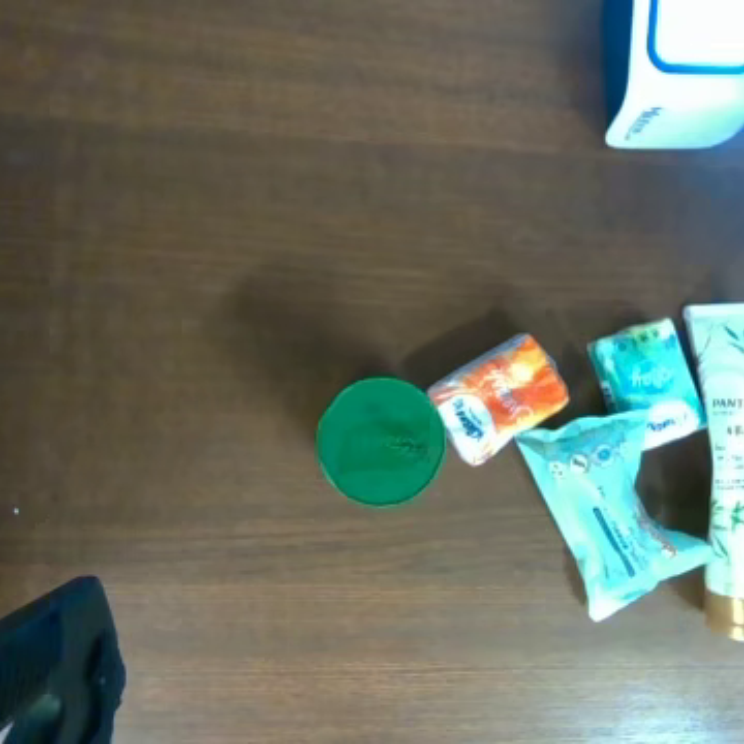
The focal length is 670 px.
In this image, the green packet at (641, 368) sits on the gripper's right.
Seen from the camera, the green packet at (641, 368) lies at a depth of 0.417 m.
